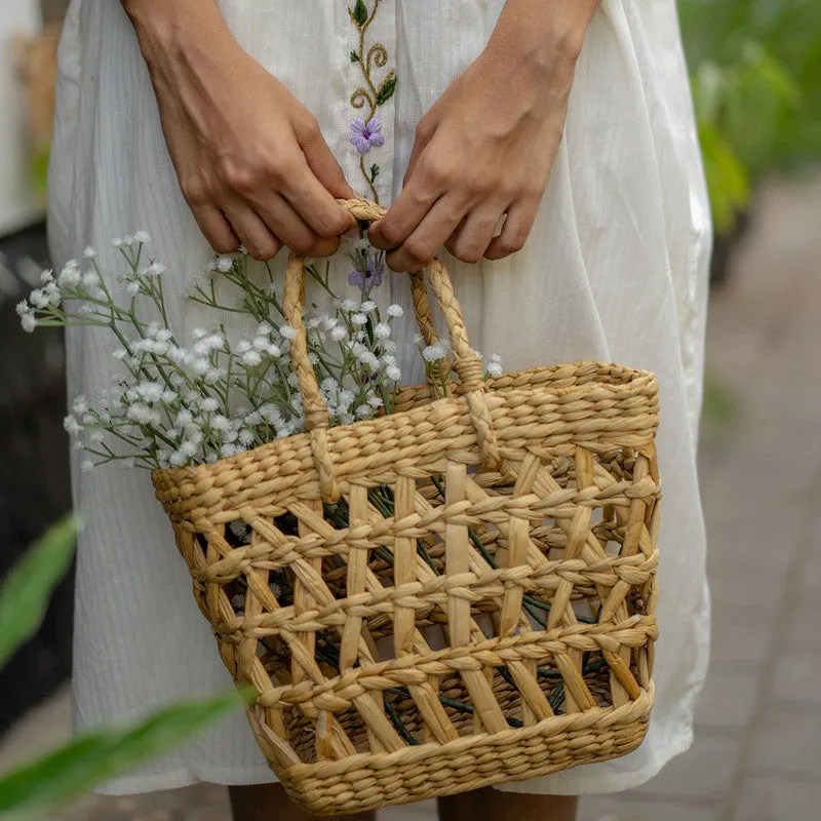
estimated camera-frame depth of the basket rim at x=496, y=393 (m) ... 1.14
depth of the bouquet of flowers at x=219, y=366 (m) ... 1.24
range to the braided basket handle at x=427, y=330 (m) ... 1.23
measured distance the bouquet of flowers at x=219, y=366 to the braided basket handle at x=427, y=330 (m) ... 0.13
